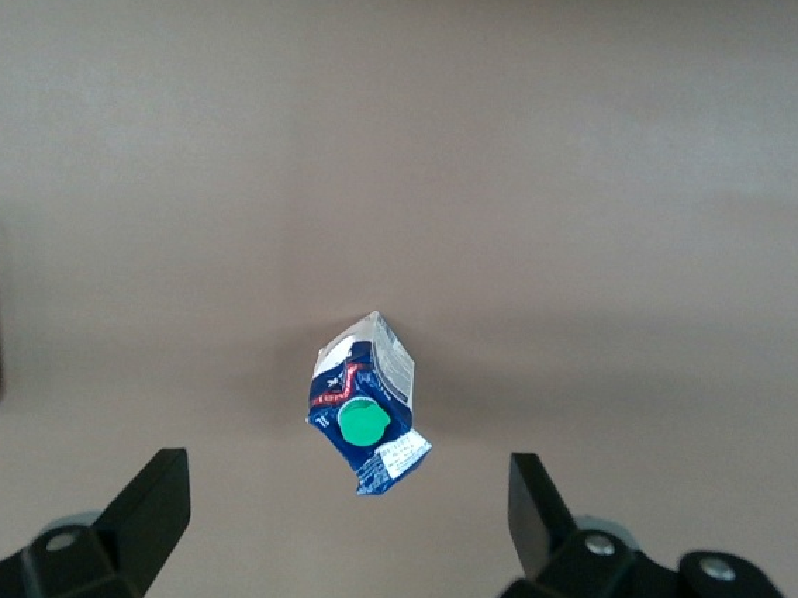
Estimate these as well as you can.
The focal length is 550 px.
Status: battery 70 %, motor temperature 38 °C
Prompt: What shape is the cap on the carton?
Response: The cap is roughly round, with a small tab on one side.

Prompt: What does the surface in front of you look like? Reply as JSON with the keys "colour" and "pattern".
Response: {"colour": "beige", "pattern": "plain"}

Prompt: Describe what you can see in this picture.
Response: A small blue and white carton with a green cap is on a plain beige surface, between the two black fingers of a gripper.

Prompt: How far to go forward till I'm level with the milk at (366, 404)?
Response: I'd say 20.3 cm.

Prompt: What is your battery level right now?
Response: My battery is at 70 %.

